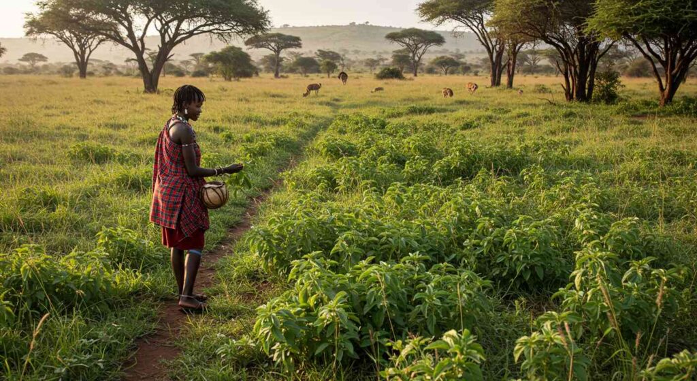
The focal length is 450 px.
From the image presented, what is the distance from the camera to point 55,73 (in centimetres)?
6362

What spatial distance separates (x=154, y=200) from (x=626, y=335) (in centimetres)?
376

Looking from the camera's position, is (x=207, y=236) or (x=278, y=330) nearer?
(x=278, y=330)

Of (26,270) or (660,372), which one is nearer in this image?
(660,372)

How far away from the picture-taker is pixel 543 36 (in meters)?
18.6

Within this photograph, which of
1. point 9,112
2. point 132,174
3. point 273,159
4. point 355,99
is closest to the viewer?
point 132,174

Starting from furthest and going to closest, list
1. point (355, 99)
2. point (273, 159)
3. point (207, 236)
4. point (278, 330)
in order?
point (355, 99) > point (273, 159) > point (207, 236) > point (278, 330)

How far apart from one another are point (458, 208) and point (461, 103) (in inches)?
623

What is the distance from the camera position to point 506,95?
72.4 ft

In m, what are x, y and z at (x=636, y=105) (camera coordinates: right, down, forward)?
(10.07, -2.95, 15.72)

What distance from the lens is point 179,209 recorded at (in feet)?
12.1

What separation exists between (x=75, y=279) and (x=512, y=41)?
1001 inches

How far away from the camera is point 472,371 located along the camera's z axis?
2.22 meters

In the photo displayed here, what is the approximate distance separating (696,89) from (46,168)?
99.7 ft

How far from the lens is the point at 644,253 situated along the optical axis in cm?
409

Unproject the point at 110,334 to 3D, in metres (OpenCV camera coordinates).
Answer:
(-1.83, 1.11, 3.46)

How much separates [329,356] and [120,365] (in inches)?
58.9

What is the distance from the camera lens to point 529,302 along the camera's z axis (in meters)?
3.96

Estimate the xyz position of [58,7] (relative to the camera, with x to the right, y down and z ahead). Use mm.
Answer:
(-16055, -10112, 24891)

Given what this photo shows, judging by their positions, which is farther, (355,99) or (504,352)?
(355,99)

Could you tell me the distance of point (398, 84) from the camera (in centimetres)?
3173

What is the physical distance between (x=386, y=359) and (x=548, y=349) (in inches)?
46.5

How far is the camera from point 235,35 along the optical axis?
92.5ft
